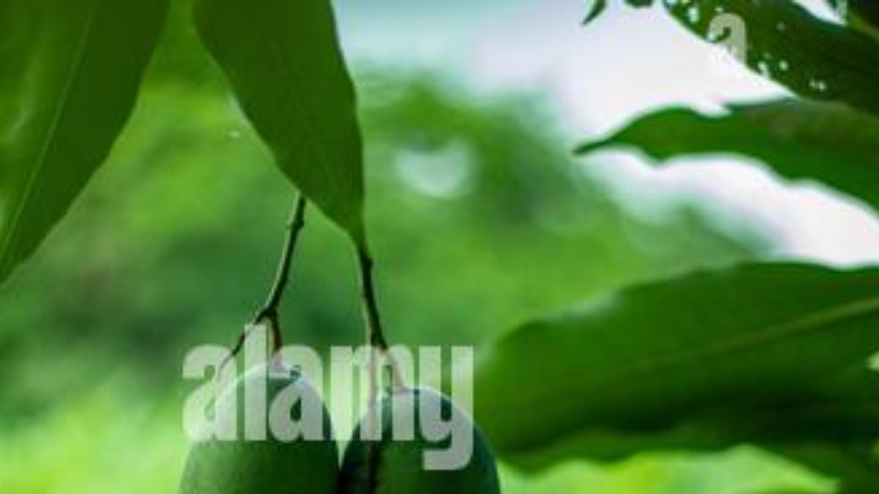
The longest visible dimension of the thin branch at pixel (278, 285) is 6.3 cm.
The thin branch at pixel (278, 285) measures 0.4 cm across.
The camera sees the thin branch at pixel (278, 285) at a depth of 96.0 cm.
